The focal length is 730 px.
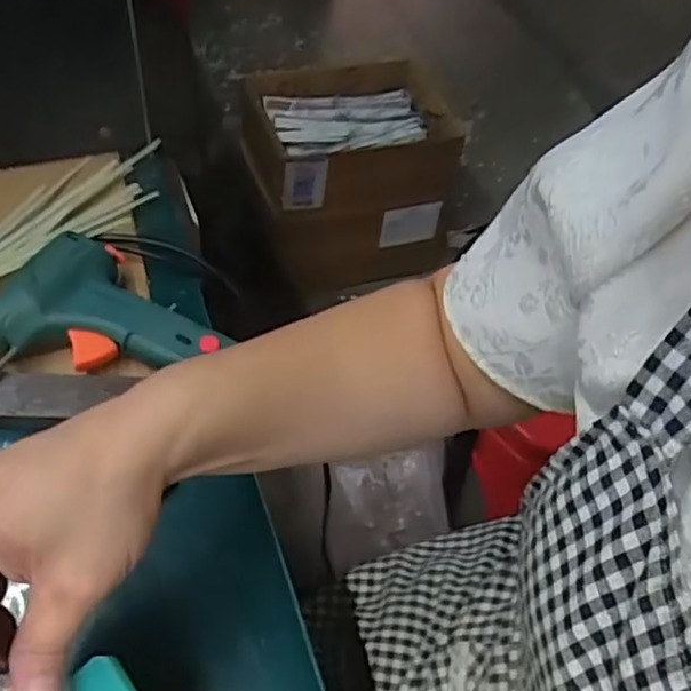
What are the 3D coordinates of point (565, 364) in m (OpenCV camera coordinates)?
(0.098, 0.009, 0.324)

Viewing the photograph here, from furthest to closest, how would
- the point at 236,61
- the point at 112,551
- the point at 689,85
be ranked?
the point at 236,61, the point at 112,551, the point at 689,85

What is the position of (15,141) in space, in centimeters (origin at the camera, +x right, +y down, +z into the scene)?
(-23.9, -14.7, 53.6)

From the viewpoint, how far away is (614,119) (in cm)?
29.8

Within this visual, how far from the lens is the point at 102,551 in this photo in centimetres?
26.0

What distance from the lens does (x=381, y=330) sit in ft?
1.266

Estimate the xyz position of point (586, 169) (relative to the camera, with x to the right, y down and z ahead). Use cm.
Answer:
(9.0, -6.5, 27.7)

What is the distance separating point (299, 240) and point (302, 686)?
40.50 inches

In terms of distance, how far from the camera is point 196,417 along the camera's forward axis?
29.0 centimetres

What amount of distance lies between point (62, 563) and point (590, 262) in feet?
0.702

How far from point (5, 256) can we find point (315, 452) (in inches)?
10.25

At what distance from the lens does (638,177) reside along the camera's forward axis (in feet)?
0.828

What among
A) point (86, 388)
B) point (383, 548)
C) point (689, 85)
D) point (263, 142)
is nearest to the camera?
point (689, 85)

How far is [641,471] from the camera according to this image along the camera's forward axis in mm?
247

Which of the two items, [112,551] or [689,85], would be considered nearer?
[689,85]

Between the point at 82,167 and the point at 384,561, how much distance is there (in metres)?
0.378

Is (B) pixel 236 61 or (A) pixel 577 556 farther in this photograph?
(B) pixel 236 61

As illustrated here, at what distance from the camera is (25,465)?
0.252m

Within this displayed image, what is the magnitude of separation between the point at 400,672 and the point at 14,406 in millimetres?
297

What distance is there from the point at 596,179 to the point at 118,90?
39.3 cm

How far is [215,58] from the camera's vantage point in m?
1.952

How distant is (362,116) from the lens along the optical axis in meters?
1.371

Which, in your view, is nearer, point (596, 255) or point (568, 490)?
point (596, 255)
